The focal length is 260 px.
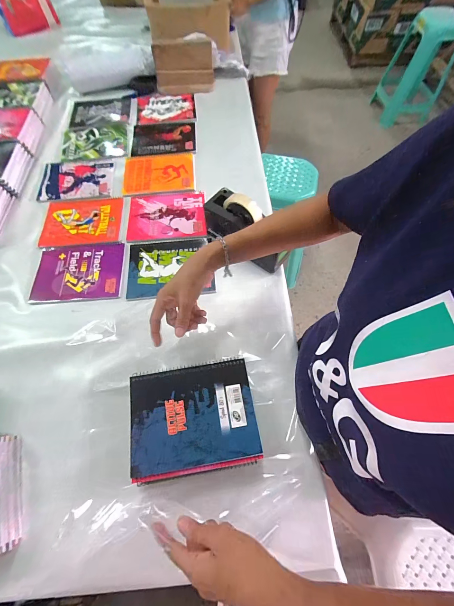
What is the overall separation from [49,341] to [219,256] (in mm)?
402

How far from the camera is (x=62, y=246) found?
0.620 m

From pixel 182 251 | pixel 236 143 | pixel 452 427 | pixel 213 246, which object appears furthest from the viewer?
pixel 236 143

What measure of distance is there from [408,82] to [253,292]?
2.063 m

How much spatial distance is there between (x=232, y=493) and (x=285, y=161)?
111.3 cm

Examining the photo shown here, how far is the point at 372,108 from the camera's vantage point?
5.982 ft

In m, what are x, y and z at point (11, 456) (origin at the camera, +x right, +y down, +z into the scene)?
(-0.343, 0.244, 0.420)

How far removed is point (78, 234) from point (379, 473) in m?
0.713

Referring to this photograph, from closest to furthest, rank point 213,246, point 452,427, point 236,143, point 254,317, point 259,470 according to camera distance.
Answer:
point 452,427 → point 213,246 → point 259,470 → point 254,317 → point 236,143

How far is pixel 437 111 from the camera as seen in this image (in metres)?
1.805

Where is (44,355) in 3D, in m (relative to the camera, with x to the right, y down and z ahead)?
(-0.357, 0.102, 0.517)

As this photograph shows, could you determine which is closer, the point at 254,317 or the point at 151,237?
the point at 254,317

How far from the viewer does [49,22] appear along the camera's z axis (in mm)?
1043

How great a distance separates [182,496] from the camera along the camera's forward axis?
41.3 centimetres

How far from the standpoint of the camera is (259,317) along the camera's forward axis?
0.558m

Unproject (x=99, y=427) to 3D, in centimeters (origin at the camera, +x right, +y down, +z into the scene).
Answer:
(-22.5, 22.0, 46.6)

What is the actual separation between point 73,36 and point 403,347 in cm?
158.8

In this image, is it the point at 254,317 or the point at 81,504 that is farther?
the point at 254,317

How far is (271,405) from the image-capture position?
0.477m

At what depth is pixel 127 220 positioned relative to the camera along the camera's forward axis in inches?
25.81

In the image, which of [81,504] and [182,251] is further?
[182,251]

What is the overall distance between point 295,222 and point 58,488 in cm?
55.1

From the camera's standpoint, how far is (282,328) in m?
0.538
